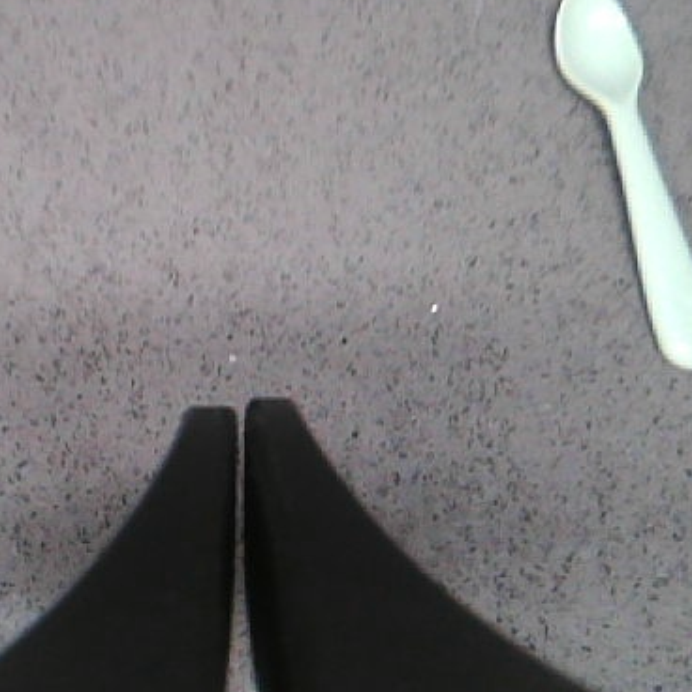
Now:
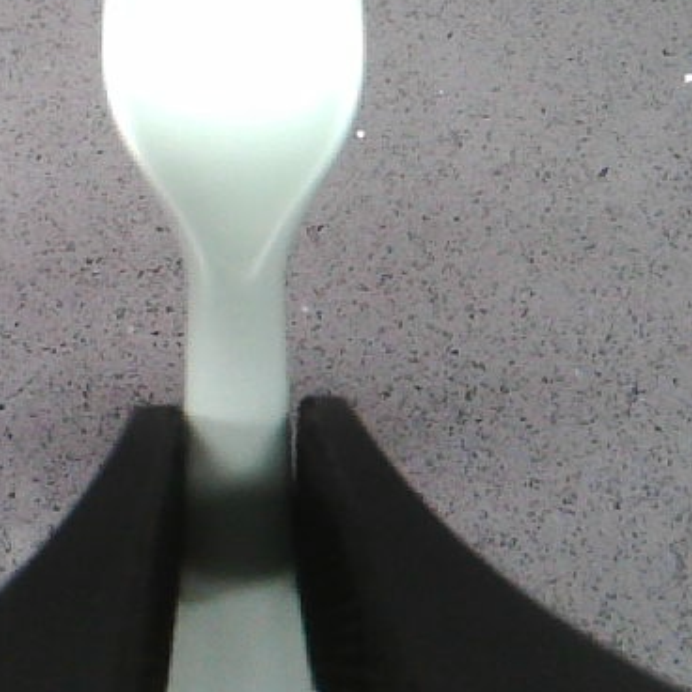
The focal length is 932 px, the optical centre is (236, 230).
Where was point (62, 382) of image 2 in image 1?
[407, 325]
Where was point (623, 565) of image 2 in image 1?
out of view
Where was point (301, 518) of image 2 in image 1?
on the gripper
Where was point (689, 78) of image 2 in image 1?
out of view
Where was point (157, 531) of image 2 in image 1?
on the gripper
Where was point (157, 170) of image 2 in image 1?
moved
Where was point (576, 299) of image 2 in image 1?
out of view
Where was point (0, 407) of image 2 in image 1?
[342, 341]
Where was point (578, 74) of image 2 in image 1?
out of view
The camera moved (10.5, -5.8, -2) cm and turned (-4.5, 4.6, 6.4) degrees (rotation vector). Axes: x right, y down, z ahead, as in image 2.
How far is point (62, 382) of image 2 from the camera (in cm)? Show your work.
In image 1: (407, 325)
Lens distortion: small
Without the rotation = (407, 325) rotated by (4.5, -4.6, -6.4) degrees = (335, 236)
Shift in x = 335 - 62 = 273 px
Pixels from centre = 335 - 236 = 99 px
Depth = (focal length × move right - pixels from centre × move ahead) / shift = (932 × 10.5 - 99 × (-2)) / 273 = (9786 - (-198)) / 273 = 9984 / 273 = 36.6 cm
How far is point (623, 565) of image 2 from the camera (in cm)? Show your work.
In image 1: out of view, so can't triangulate
Depth by eye ≈ 36.2 cm
